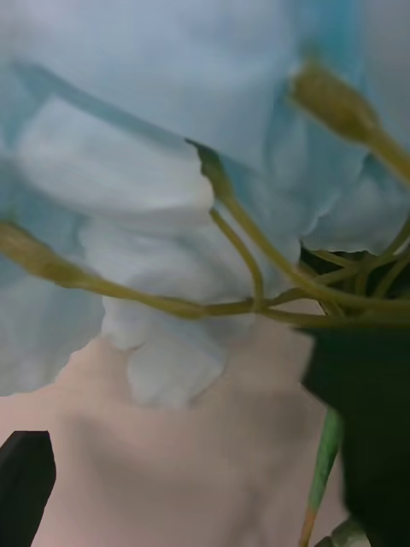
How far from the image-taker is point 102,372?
12.5cm

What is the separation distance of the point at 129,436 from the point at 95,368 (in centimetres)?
3.1

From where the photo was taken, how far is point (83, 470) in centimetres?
13.5

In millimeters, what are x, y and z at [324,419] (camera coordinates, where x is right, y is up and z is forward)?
(45, -54, 123)

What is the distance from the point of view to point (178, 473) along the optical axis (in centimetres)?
13.3

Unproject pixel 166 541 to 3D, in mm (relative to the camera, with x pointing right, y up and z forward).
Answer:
(-15, -114, 140)

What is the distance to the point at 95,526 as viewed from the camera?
14.1 centimetres

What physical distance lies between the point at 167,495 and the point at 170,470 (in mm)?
12

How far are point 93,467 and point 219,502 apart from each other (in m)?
0.05

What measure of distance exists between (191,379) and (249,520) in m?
0.07

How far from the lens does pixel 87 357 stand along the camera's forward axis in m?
0.12

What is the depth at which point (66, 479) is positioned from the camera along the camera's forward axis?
137mm

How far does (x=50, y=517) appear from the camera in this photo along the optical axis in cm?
14.2

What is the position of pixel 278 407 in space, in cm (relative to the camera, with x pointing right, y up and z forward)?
(2.8, -4.9, 12.3)

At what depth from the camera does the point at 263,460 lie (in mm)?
129

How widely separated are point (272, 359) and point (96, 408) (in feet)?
0.23

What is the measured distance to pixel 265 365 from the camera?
0.393 ft
